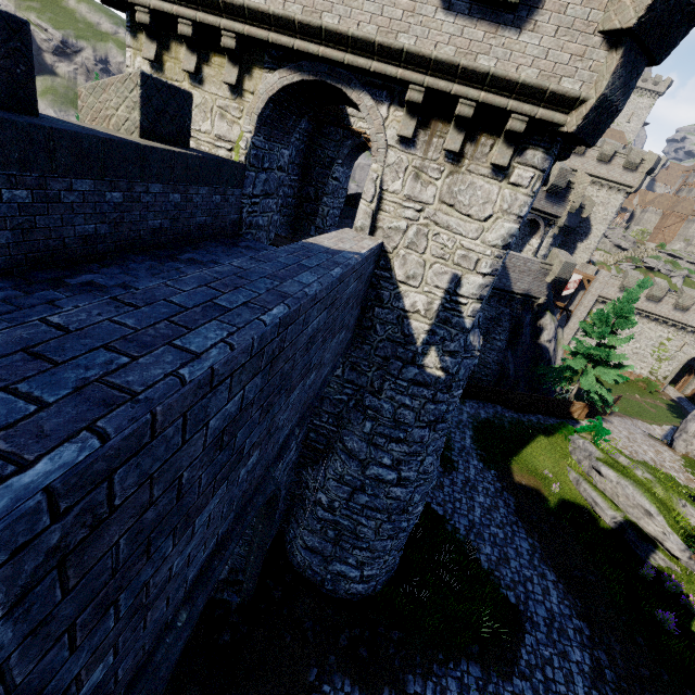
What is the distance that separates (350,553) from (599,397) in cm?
2251

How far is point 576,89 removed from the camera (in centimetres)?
599

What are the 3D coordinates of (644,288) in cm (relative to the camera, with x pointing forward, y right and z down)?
(2261, 1932, -385)

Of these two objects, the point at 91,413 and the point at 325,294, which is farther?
the point at 325,294

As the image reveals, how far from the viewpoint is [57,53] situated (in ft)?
214

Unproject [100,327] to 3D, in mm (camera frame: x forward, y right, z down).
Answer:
(1965, -1397, -114)

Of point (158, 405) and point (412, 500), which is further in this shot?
point (412, 500)

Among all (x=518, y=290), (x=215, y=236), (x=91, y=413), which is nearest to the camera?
(x=91, y=413)

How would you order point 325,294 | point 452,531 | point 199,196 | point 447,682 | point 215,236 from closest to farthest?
point 325,294 → point 199,196 → point 215,236 → point 447,682 → point 452,531

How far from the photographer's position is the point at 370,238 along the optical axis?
7.82 m

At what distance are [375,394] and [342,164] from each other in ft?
35.3

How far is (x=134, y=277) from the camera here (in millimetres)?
5094

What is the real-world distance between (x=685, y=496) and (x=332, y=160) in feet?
80.0

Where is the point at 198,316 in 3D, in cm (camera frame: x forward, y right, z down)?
(239, -103, -21)

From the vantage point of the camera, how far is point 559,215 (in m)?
28.5

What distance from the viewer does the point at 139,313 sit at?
2.21 m

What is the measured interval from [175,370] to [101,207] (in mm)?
4670

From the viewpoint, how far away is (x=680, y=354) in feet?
134

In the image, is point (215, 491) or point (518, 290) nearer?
point (215, 491)

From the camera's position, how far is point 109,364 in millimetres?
1714

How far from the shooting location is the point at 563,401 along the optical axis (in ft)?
84.0

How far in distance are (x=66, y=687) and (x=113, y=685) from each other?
75 cm

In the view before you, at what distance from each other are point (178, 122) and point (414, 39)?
4.61 m
